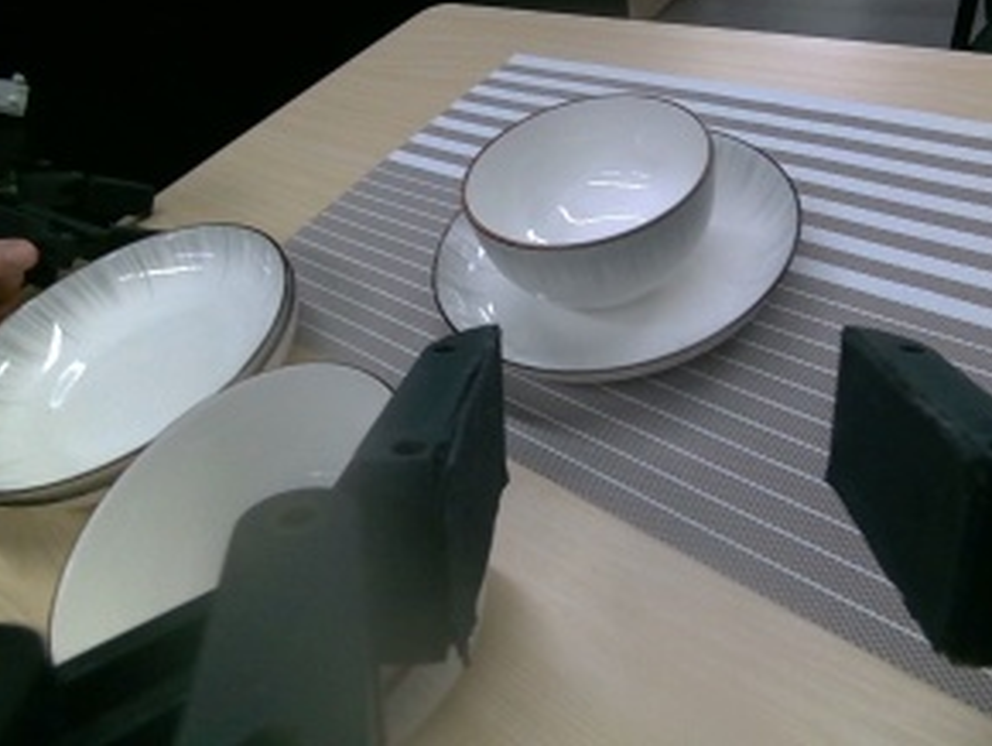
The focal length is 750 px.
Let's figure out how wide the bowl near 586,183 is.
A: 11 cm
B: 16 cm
A
